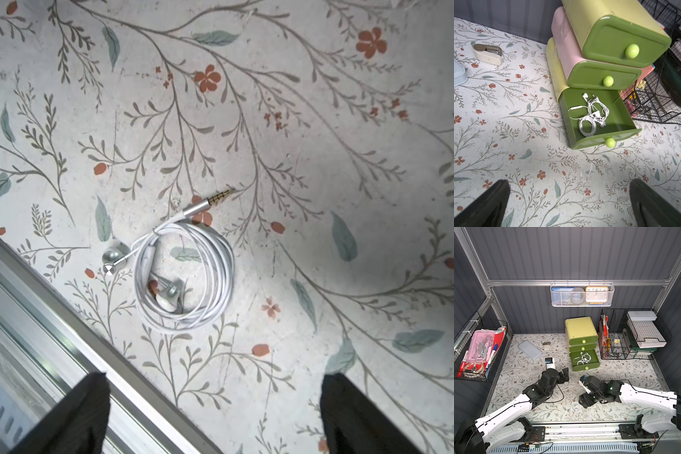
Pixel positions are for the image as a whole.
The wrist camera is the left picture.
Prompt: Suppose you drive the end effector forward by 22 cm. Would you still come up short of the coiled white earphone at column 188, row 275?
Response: No

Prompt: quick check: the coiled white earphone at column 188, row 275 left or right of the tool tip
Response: Left

